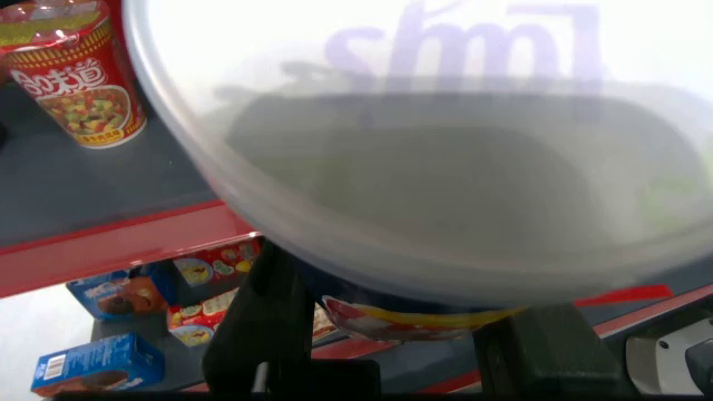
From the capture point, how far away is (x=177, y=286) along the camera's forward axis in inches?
24.79

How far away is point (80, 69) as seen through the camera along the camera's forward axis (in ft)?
0.901

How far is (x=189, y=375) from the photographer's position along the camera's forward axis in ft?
1.915

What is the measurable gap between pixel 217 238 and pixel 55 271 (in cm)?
12.3

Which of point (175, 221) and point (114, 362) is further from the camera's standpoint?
point (114, 362)

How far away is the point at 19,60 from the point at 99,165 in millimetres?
93

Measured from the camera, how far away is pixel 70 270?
0.283m

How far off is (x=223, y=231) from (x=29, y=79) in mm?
177

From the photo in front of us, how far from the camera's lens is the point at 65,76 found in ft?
0.893

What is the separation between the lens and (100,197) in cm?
29.4

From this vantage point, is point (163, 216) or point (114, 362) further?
point (114, 362)

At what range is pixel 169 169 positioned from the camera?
31.4cm

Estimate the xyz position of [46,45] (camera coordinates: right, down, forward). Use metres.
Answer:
(-0.215, -0.111, 0.253)

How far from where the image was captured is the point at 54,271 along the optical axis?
28.1 centimetres

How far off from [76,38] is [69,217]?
0.133 metres

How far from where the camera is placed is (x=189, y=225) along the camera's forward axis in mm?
292

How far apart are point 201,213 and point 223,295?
13.48 inches

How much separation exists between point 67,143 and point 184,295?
363mm

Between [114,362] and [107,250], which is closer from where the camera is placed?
[107,250]

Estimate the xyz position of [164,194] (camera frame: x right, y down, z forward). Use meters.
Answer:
(-0.155, -0.008, 0.295)

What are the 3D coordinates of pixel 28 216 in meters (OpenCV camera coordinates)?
(-0.254, 0.010, 0.282)
